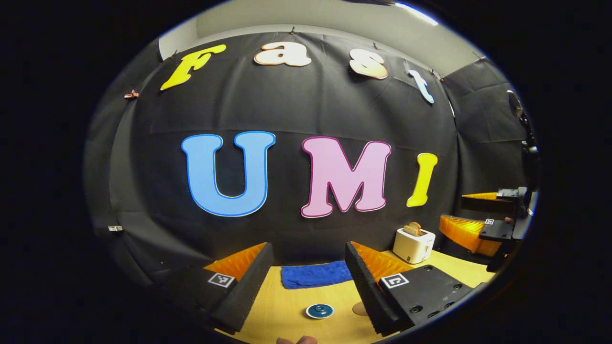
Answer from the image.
Depth to the folded blue towel at column 310, row 274, please.
Options: 210 cm | 53 cm | 106 cm | 418 cm
53 cm
How far is the white toaster at column 413, row 245 from the spot at column 240, row 72?
Options: 352 cm | 108 cm | 60 cm | 195 cm
108 cm
Estimate depth: the white toaster at column 413, row 245.
Options: 28 cm | 50 cm
50 cm
